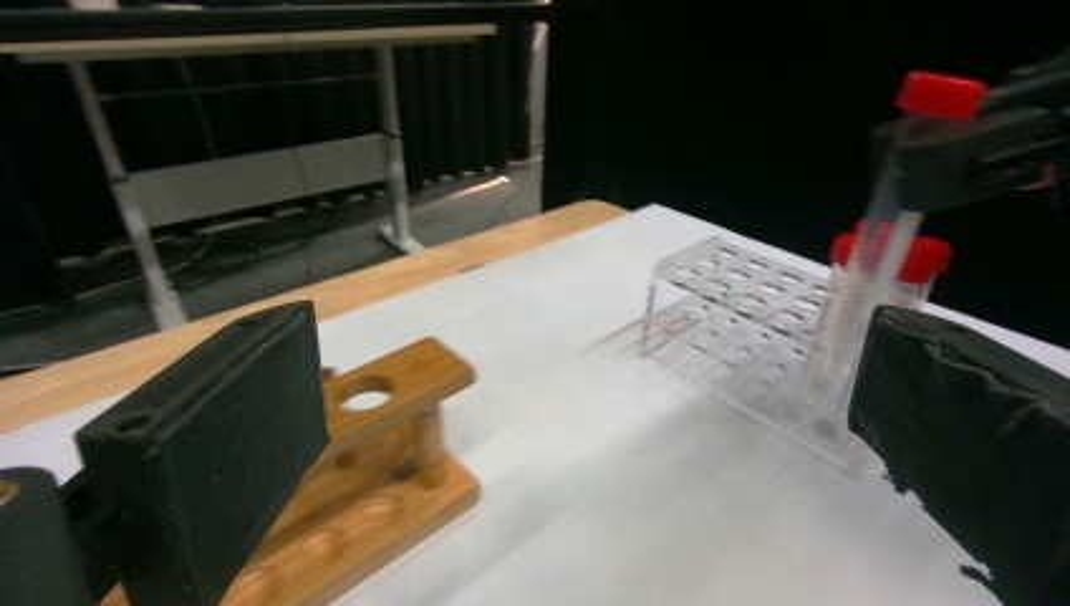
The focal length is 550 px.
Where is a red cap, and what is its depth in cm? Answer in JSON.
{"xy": [937, 94], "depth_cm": 17.2}
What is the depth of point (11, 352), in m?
1.372
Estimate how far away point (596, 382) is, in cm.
37.2
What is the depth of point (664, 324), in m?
0.385
